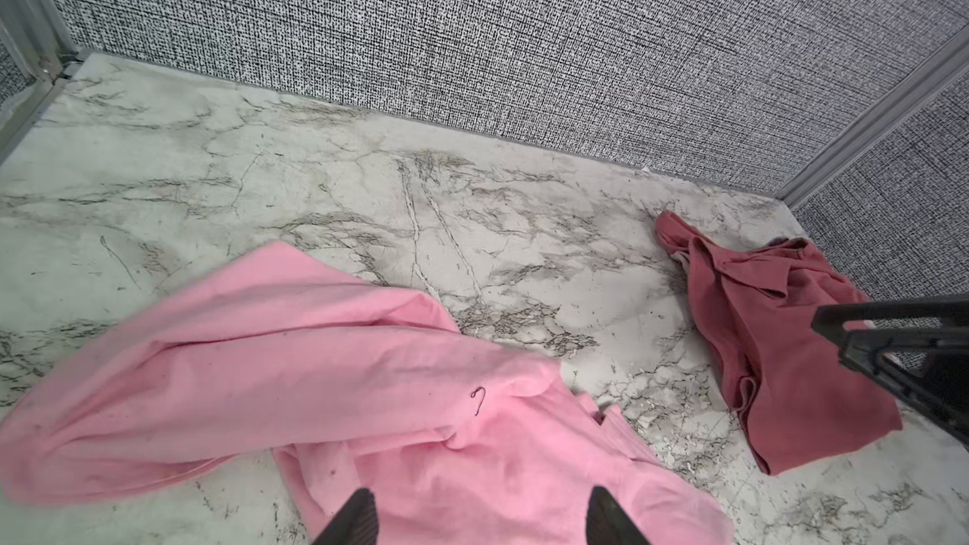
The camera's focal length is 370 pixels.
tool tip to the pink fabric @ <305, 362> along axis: 15.3cm
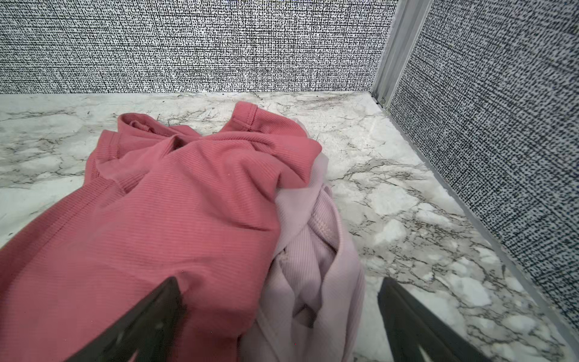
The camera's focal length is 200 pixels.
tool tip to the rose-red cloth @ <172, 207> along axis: 3.4cm
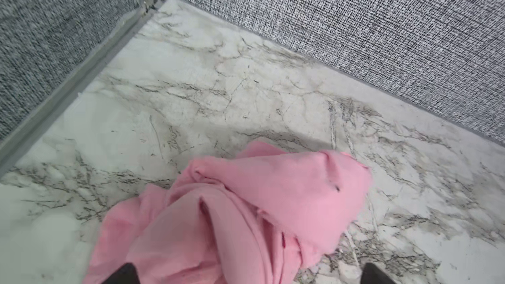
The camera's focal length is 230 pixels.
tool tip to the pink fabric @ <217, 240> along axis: 5.9cm
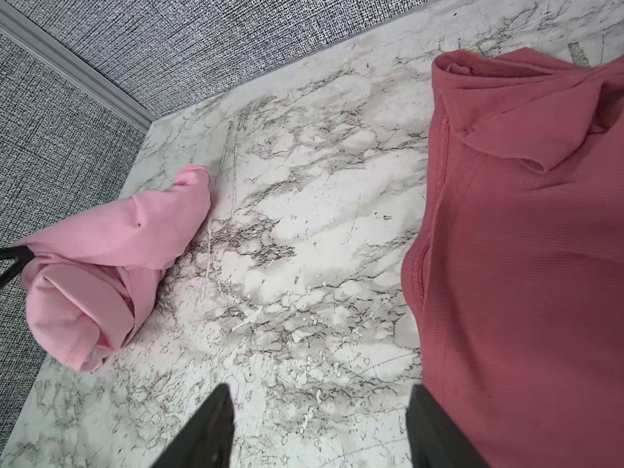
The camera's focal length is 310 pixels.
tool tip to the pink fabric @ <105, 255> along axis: 28.4cm
